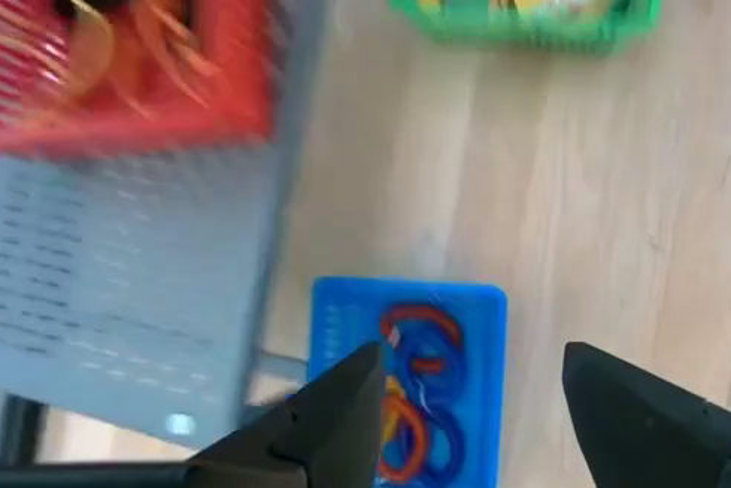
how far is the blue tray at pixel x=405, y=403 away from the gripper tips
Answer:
21.5 cm
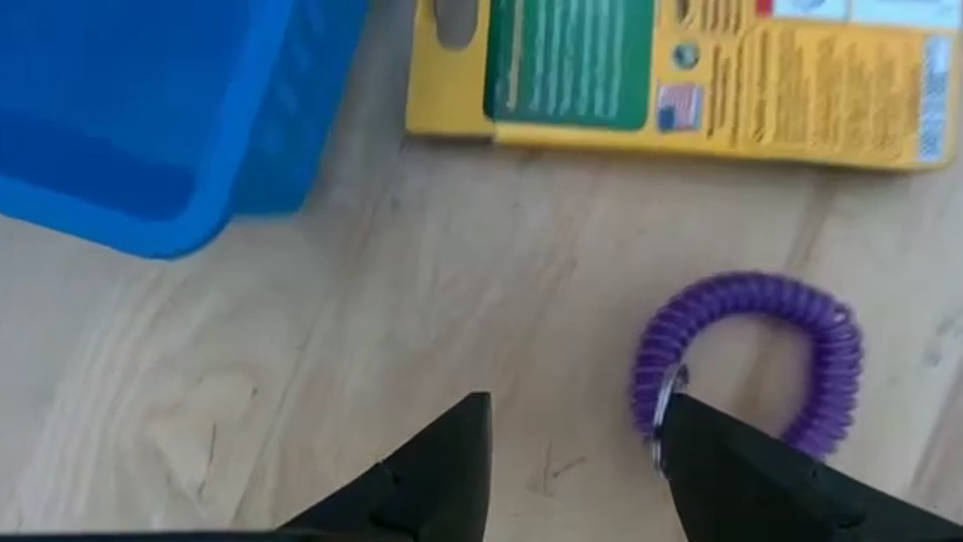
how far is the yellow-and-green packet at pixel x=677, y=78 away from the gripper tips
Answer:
7.0 cm
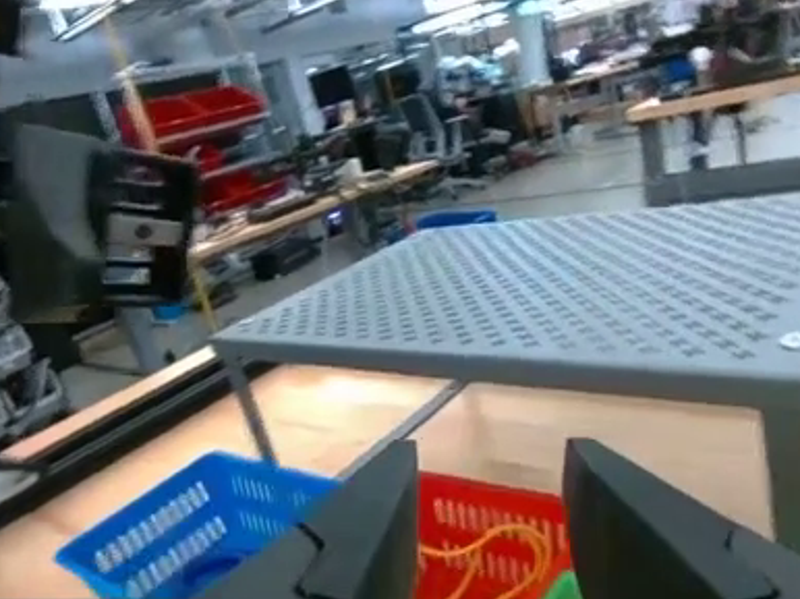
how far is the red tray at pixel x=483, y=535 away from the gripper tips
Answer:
23.3 cm
